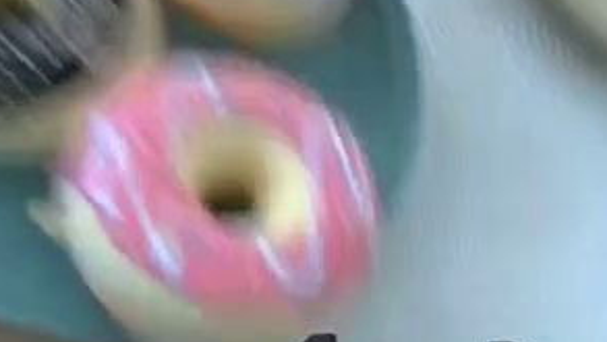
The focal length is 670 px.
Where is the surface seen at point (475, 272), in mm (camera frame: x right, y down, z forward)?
(66, 39, 249)

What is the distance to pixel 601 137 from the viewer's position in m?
0.30

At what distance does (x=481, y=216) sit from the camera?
0.26 meters

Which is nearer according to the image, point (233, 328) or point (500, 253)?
point (233, 328)

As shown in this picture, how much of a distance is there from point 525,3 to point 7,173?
0.23 m

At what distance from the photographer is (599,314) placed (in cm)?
26.3

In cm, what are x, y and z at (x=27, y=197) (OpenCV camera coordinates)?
(-7.8, 0.8, 19.8)

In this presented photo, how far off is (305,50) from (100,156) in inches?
3.87

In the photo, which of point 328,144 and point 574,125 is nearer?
point 328,144

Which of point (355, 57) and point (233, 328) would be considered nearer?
point (233, 328)

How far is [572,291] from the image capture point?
0.861 ft

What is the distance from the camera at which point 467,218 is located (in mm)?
256

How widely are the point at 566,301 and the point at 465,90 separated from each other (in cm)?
9.6

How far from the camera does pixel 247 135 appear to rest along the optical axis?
0.615 ft

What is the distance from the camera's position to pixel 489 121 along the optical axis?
0.28 m

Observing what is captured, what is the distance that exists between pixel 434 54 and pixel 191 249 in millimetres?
154

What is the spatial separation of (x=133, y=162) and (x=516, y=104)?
0.18 metres

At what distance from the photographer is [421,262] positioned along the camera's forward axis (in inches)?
9.54

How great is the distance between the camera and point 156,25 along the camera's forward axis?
199 mm

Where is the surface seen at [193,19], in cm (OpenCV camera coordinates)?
(-3.1, -4.3, 20.5)

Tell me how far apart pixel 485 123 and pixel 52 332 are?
181 mm
